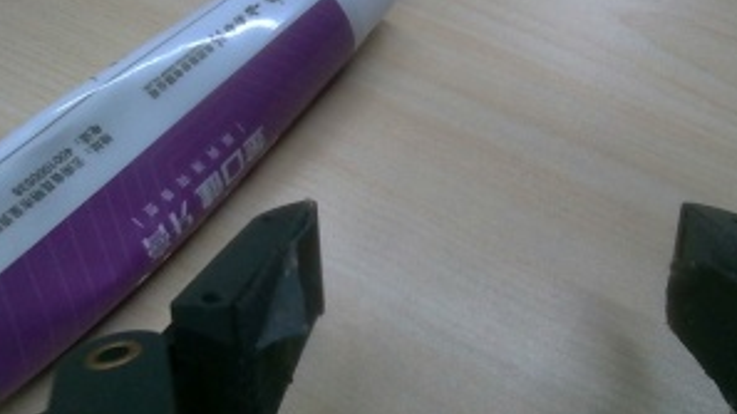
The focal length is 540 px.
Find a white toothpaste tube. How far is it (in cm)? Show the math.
Location: (75, 204)
Edges: (62, 96), (182, 238)
Span in the image = √((182 - 62)² + (238 - 96)²) = 186 px
Physical span ≈ 3.7 cm
Distance = focal length × physical span / span in the image = 540 × 3.7 / 186 = 10.7 cm
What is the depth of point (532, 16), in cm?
16.8
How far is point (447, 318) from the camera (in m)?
0.12
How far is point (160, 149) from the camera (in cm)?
11.5
